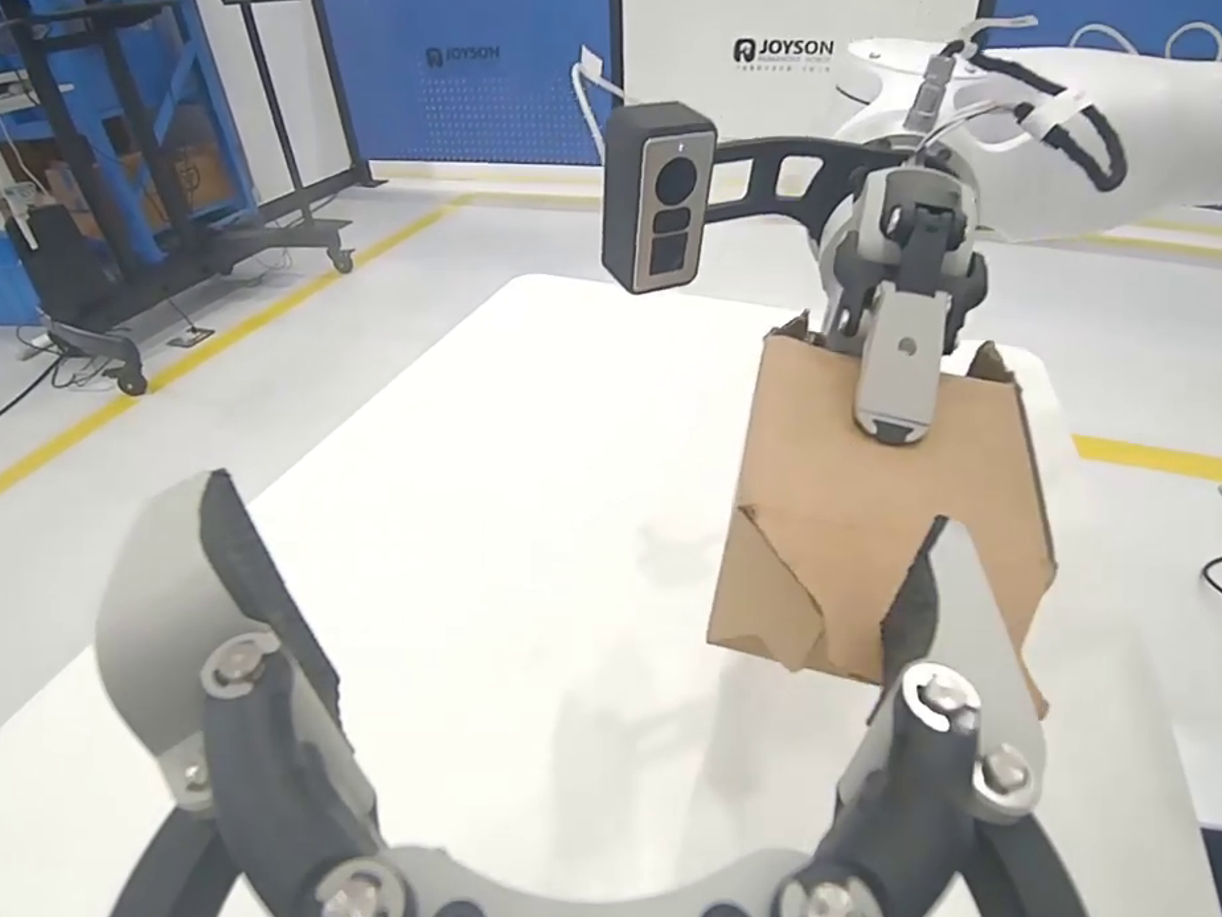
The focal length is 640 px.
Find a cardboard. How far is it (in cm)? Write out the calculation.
Pixel: (832, 514)
Edge pixels: (738, 480), (1049, 535)
Apparent span = √((1049 - 738)² + (535 - 480)²) = 316 px
Real span ≈ 8.2 cm
Distance = focal length · real span / apparent span = 640 · 8.2 / 316 = 16.6 cm
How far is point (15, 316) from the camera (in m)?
2.129
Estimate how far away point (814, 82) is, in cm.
250.6
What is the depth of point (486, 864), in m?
0.278
